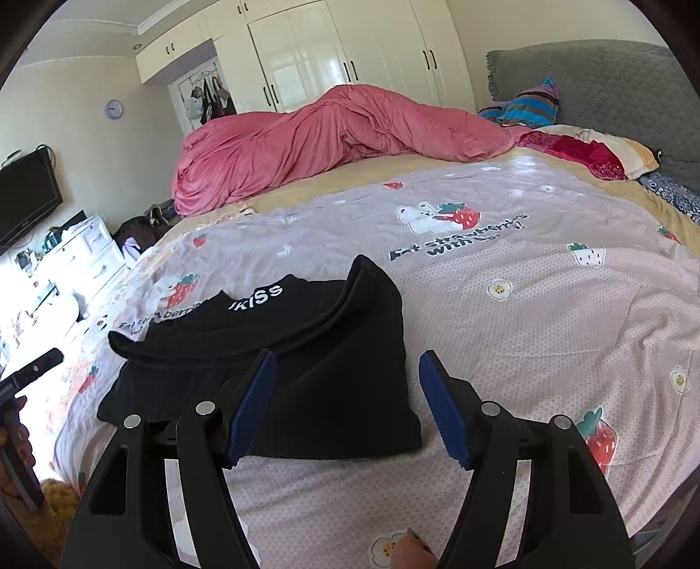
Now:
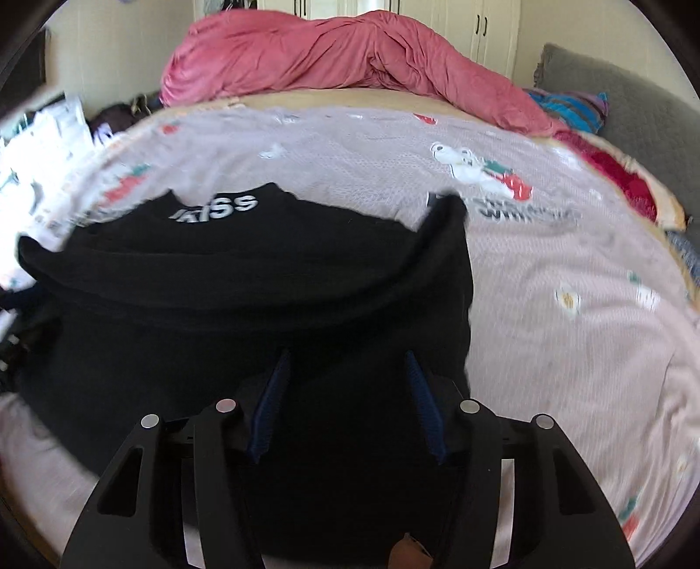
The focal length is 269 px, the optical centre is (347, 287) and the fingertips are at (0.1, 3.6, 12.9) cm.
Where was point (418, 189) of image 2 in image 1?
[385, 252]
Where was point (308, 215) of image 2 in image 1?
[314, 290]
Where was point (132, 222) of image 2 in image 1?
[199, 315]
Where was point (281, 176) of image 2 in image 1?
[294, 268]
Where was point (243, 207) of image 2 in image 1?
[275, 293]
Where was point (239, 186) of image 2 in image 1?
[268, 280]
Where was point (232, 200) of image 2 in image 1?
[266, 291]
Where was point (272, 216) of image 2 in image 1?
[293, 295]
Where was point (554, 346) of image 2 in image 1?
[483, 324]
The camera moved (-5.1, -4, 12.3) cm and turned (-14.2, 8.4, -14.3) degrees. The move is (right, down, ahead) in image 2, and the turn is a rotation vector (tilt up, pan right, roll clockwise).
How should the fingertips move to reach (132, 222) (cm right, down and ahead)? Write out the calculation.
Same point in image 1: (199, 315)
Lens distortion: too large to triangulate
Depth by eye ≈ 21.1 cm
Right of the camera ≈ -22.9 cm
Down from the camera ≈ -6.9 cm
From the fingertips = (right, down, depth) - fingertips = (-22.9, -6.9, 21.1) - (0.1, 3.6, 12.9) = (-23.0, -10.5, 8.2) cm
Between the fingers? no
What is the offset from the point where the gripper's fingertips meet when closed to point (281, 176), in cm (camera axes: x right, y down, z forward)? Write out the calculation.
Same point in image 1: (294, 268)
Lens distortion: too large to triangulate
Depth by eye ≈ 27.4 cm
Right of the camera ≈ -7.3 cm
Down from the camera ≈ -12.3 cm
From the fingertips = (right, down, depth) - fingertips = (-7.3, -12.3, 27.4) - (0.1, 3.6, 12.9) = (-7.4, -15.9, 14.5) cm
Between the fingers? no
